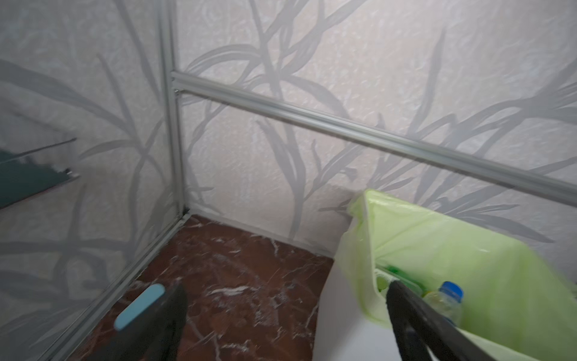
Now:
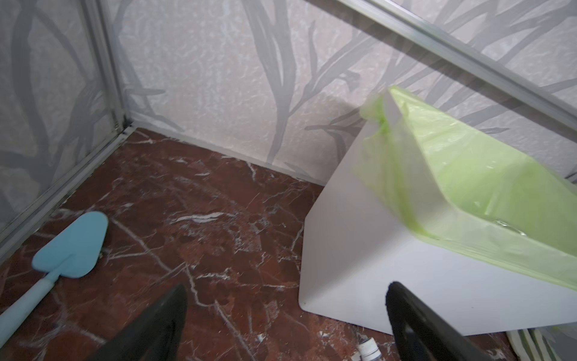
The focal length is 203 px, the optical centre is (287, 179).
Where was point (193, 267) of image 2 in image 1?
[220, 336]
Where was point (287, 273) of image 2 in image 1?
[300, 350]
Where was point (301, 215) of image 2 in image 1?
[317, 291]
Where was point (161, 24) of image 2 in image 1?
[214, 149]
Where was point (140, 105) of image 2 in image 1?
[195, 198]
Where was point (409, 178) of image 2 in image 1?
[363, 270]
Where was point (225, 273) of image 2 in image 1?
[245, 344]
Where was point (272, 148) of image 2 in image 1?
[292, 226]
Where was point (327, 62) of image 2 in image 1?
[328, 163]
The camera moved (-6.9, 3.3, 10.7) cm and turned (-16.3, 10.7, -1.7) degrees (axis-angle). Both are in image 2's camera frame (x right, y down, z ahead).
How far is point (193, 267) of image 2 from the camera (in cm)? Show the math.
Same point in image 1: (220, 336)
Lens distortion: small, but non-square pixels can throw off triangulation
Estimated depth ≈ 35.0 cm
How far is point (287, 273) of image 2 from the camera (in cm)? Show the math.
Same point in image 1: (300, 350)
Lens distortion: small, but non-square pixels can throw off triangulation
Estimated depth ≈ 40.2 cm
